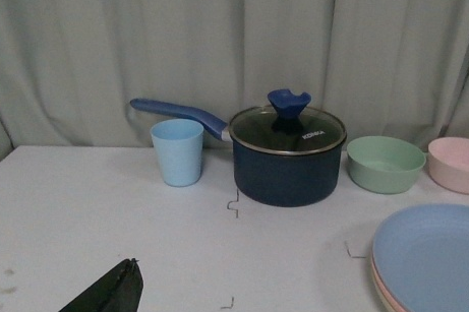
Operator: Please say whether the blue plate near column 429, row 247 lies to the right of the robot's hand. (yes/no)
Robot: Yes
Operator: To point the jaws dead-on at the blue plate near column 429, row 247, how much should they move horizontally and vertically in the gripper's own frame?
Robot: The gripper should go 19.2 centimetres to the right and 24.2 centimetres down.
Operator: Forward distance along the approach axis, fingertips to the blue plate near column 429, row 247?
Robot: 29.7 centimetres ahead.
